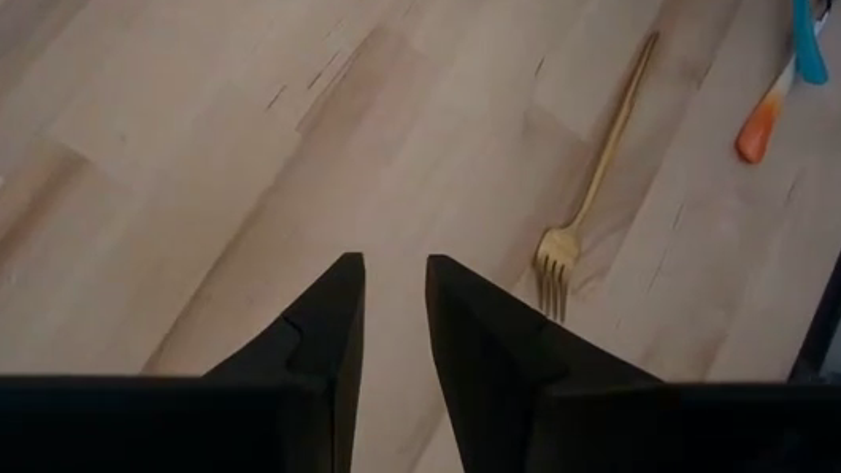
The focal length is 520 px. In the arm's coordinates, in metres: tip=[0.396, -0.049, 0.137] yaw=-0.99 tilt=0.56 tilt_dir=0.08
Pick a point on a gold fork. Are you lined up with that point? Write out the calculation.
Gold fork: at (605, 164)
Spot straight below the gripper: (292, 272)
Offset right in the picture ~ 0.178 m
Offset up in the picture ~ 0.059 m
Picture right, in the arm's axes = (cos(yaw), sin(yaw)) = (cos(-0.99), sin(-0.99)) = (0.549, -0.836)
Picture up, in the arm's axes = (-sin(yaw), cos(yaw)) = (0.836, 0.549)
Move = offset right * picture right + offset up * picture up = 0.178 * (0.549, -0.836) + 0.059 * (0.836, 0.549) = (0.147, -0.116) m
Goal = tip + move = (0.396, -0.049) + (0.147, -0.116) = (0.543, -0.165) m
Length of the move = sqrt(0.147**2 + (-0.116)**2) = 0.187 m
Lined up (within 0.02 m)? 0.187 >= 0.02, so no
